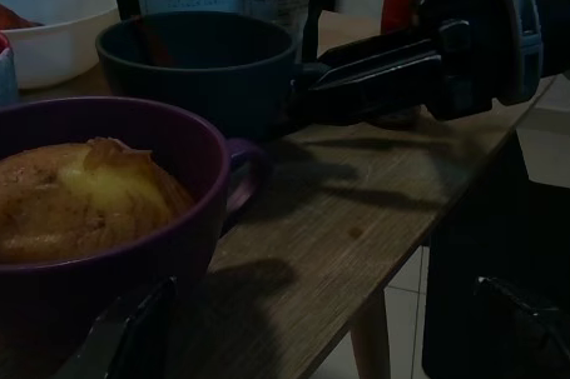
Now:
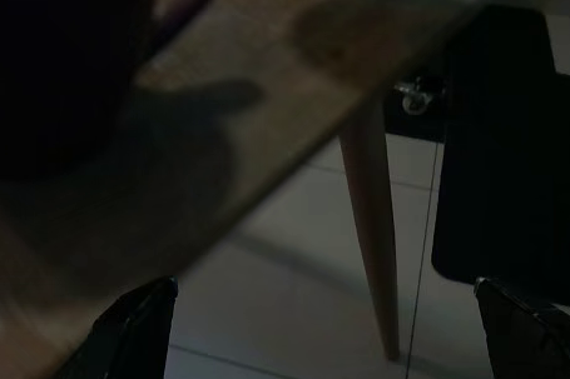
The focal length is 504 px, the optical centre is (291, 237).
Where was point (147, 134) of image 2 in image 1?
[198, 317]
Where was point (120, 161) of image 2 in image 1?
[177, 346]
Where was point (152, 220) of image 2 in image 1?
out of view
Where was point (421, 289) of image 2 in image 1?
out of view
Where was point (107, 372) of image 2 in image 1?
on the gripper
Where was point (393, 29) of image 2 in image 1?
[401, 208]
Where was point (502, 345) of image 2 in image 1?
on the gripper
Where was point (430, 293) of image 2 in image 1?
out of view
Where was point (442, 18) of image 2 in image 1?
[441, 196]
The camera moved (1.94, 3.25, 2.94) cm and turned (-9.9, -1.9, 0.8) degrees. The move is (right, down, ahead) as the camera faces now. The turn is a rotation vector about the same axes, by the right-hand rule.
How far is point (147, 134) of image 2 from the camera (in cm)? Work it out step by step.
In image 1: (198, 317)
Lens distortion: small
With the camera's turn undone = (198, 317) rotated by (9.9, 1.9, -0.8) degrees = (217, 230)
Parallax in y = 230 - 134 = 96 px
Pixels from centre = 230 - 237 = -7 px
Depth = (focal length * move down - pixels from centre * move ahead) / parallax = (504 * 3.25 - (-7) * 2.94) / 96 = (1638 - (-20.58)) / 96 = 1658.58 / 96 = 17.3 cm
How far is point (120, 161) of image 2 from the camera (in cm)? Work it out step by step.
In image 1: (177, 346)
Lens distortion: small
With the camera's turn undone = (177, 346) rotated by (9.9, 1.9, -0.8) degrees = (198, 258)
Parallax in y = 258 - 161 = 97 px
Pixels from centre = 258 - 237 = 21 px
Depth = (focal length * move down - pixels from centre * move ahead) / parallax = (504 * 3.25 - 21 * 2.94) / 97 = (1638 - 61.74) / 97 = 1576.26 / 97 = 16.3 cm
